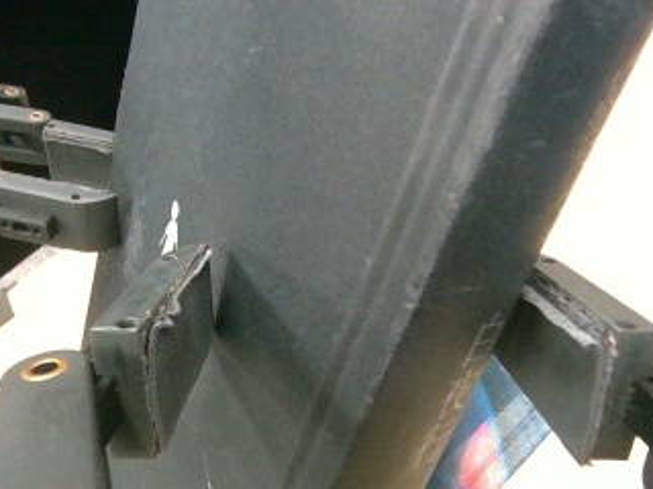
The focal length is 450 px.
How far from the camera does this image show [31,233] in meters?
0.140

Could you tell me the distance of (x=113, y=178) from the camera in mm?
165

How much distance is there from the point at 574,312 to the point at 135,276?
0.411ft

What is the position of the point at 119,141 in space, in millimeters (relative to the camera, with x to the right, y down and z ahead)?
(-77, -38, 162)

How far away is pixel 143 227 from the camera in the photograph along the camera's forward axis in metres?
0.141

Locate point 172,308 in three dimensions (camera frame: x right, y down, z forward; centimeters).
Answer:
(-2.5, 1.0, 7.0)

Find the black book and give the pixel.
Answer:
(323,153)

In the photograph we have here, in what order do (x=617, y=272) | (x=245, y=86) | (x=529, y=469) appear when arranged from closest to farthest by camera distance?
(x=245, y=86), (x=529, y=469), (x=617, y=272)

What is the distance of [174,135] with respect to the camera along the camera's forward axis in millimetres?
128

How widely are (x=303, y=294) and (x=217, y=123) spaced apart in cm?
5.8

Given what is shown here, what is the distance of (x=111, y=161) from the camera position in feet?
0.548

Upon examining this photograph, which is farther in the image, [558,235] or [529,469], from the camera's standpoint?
[558,235]

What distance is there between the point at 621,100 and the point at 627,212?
0.104 m

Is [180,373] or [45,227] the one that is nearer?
[180,373]

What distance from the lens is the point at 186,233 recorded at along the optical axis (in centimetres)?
11.9

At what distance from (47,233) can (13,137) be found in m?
0.063

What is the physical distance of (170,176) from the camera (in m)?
0.129

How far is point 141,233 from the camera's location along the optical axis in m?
0.142
